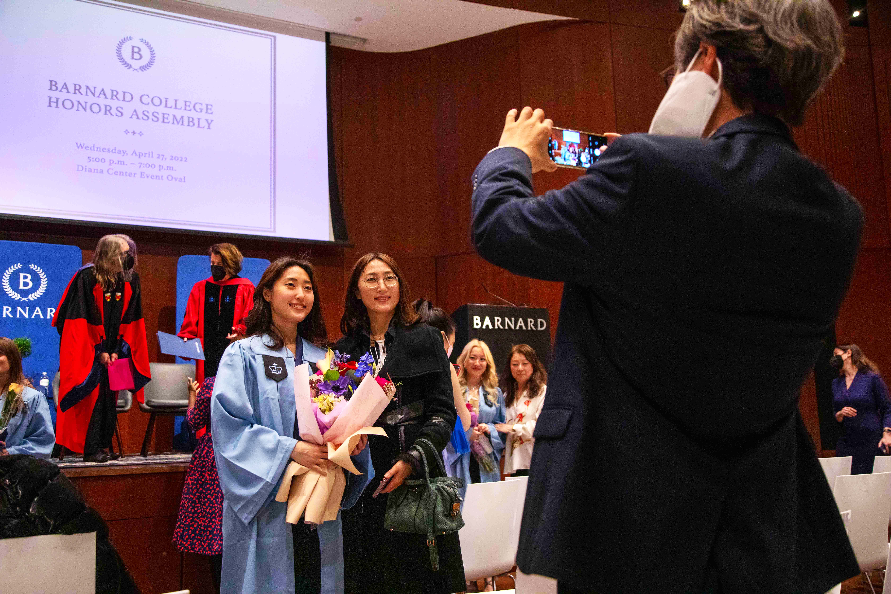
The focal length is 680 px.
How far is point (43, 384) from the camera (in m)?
5.75
